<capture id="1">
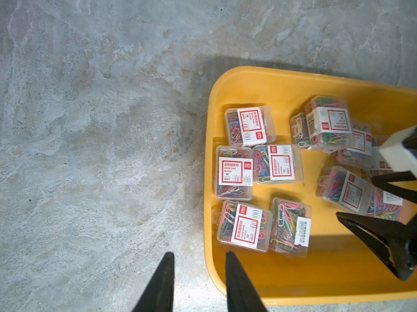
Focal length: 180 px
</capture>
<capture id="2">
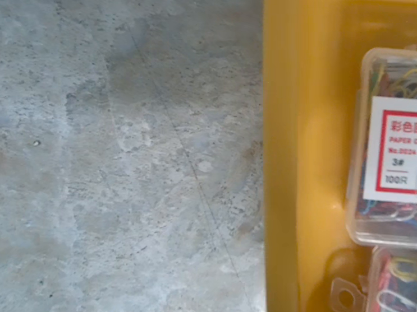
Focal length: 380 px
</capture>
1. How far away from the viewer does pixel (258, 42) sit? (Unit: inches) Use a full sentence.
The z-distance from the camera to pixel (258, 42) is 5.9 in.
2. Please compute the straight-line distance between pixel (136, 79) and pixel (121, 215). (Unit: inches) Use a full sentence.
Pixel (136, 79) and pixel (121, 215) sit about 2.2 in from each other.
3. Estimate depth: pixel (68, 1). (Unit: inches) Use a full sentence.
Pixel (68, 1) lies at roughly 6.3 in from the camera.
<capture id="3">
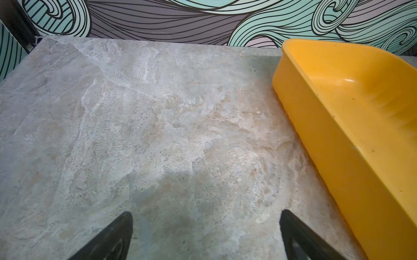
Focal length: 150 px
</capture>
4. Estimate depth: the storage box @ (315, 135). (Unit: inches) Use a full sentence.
Seen from the camera, the storage box @ (315, 135) lies at a depth of 7.3 in.
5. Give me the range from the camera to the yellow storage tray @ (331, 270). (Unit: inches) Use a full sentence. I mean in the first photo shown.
Along the camera's viewing axis, the yellow storage tray @ (331, 270) is 9.6 in out.
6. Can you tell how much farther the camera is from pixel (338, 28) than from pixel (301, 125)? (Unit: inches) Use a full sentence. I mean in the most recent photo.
From the viewpoint, pixel (338, 28) is farther than pixel (301, 125) by approximately 8.6 in.
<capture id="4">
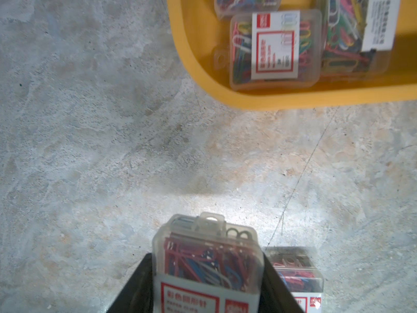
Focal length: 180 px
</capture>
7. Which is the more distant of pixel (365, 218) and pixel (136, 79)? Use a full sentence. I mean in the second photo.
Between pixel (365, 218) and pixel (136, 79), the more distant from the lens is pixel (136, 79).
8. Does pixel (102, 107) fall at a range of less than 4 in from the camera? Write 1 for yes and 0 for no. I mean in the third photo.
0
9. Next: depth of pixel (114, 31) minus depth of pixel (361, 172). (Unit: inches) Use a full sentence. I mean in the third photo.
The range offset of pixel (114, 31) beyond pixel (361, 172) is 8.0 in.
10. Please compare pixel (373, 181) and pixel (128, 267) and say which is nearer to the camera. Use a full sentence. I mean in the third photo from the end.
Of the two, pixel (373, 181) and pixel (128, 267), the one nearest the camera is pixel (373, 181).
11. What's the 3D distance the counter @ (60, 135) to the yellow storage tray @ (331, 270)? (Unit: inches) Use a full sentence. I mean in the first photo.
Going straight from the counter @ (60, 135) to the yellow storage tray @ (331, 270) covers 16.0 in.
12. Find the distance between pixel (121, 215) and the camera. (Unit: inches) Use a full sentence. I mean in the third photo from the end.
From the lens, pixel (121, 215) is about 6.9 in away.
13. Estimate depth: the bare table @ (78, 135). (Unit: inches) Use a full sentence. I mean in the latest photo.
From where the picture was taken, the bare table @ (78, 135) is about 7.3 in away.
